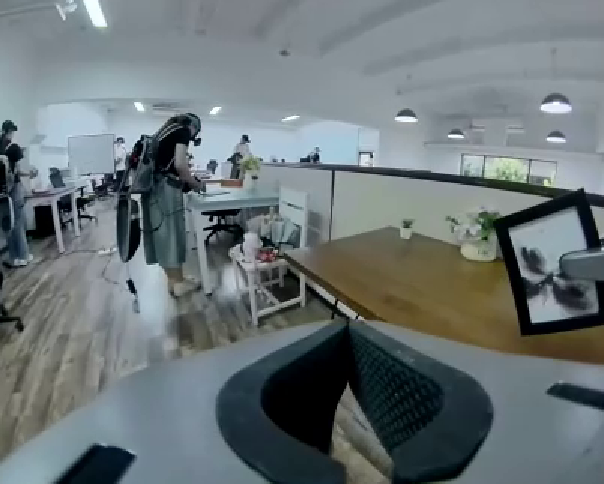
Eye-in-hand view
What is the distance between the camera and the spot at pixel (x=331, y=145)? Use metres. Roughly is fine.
~5.35 metres
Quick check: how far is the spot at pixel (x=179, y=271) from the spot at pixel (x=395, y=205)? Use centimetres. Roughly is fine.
~163 centimetres
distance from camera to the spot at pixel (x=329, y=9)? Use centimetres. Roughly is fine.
~238 centimetres
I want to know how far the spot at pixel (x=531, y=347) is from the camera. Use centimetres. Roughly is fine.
~28 centimetres
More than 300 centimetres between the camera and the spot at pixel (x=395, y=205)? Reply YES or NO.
NO
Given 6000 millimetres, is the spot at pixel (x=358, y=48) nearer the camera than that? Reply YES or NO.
YES
